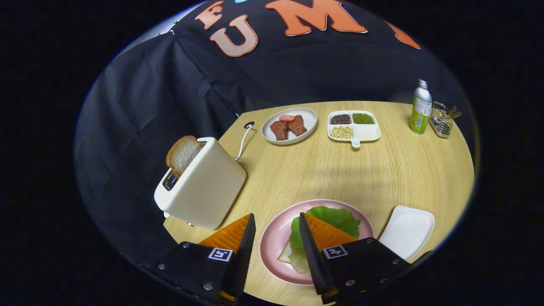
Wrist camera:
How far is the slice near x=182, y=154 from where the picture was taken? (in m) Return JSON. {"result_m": 0.236}
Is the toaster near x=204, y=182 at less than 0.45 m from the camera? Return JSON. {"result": true}
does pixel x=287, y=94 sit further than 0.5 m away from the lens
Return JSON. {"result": true}
